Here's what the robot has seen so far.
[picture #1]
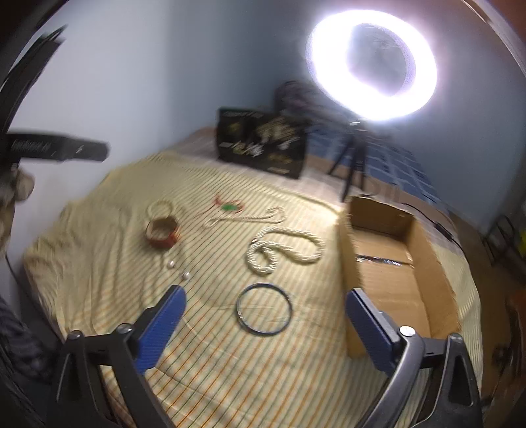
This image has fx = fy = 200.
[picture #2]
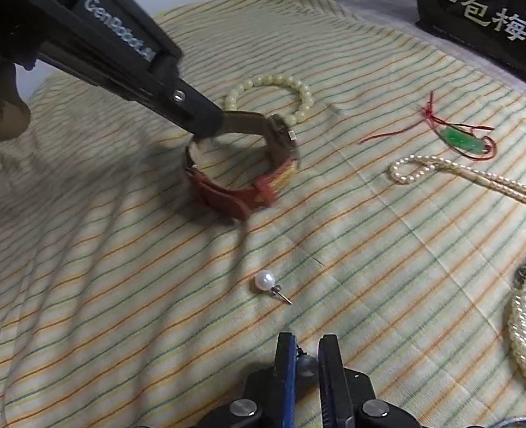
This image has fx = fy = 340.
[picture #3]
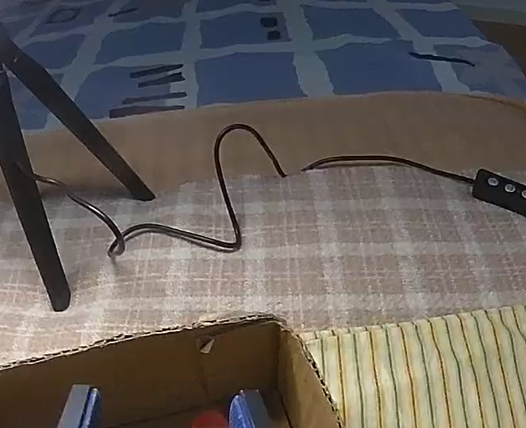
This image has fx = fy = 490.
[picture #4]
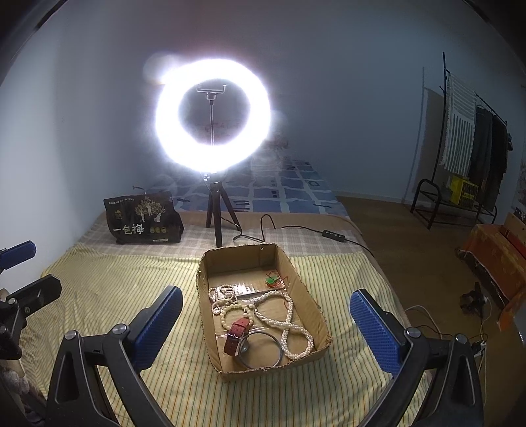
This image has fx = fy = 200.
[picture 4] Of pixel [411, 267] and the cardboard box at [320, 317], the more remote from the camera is pixel [411, 267].
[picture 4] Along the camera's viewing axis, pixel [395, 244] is 1187mm out.
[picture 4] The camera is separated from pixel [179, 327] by 313mm.
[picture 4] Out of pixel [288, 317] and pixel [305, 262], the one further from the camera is pixel [305, 262].
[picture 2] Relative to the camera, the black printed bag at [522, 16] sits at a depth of 214mm.
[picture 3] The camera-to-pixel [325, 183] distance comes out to 362mm.
